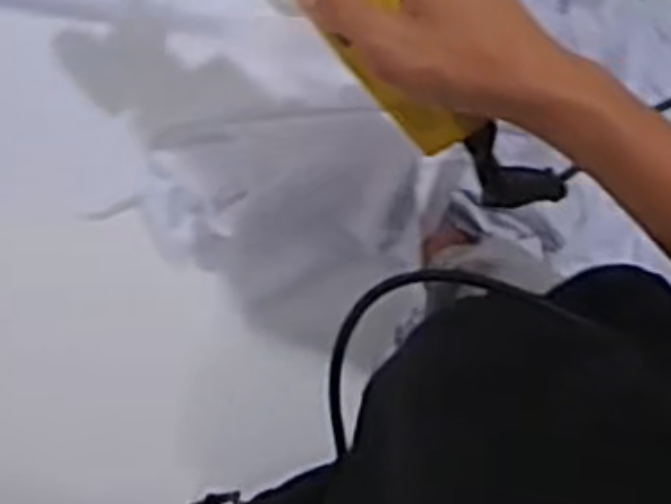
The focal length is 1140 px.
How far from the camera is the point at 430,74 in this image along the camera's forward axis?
1.771ft

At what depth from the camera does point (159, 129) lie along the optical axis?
27.88 inches

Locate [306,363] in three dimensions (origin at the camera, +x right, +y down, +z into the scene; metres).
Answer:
(-0.019, 0.070, 0.718)

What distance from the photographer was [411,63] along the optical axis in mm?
541

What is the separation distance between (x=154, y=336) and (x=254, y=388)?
0.070m

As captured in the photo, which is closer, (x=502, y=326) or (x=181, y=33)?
(x=502, y=326)

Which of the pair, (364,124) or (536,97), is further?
(364,124)

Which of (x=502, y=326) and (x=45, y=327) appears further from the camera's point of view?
(x=45, y=327)

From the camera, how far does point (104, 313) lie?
71.3cm

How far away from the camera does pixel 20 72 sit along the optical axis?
28.09 inches

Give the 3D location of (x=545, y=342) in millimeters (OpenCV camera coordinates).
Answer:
(99, 42, 549)

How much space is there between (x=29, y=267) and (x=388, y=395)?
29.2cm

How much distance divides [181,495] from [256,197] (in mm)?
190

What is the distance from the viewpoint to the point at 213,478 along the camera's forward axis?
2.327 ft

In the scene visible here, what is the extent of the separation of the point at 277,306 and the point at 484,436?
198 millimetres

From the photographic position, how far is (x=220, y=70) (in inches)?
28.05

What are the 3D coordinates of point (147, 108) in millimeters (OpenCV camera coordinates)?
(-119, -91, 708)

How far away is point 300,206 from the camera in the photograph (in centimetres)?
68.4

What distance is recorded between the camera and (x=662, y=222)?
52.3 centimetres

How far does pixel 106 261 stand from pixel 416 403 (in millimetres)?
261

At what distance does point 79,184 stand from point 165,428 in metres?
0.162
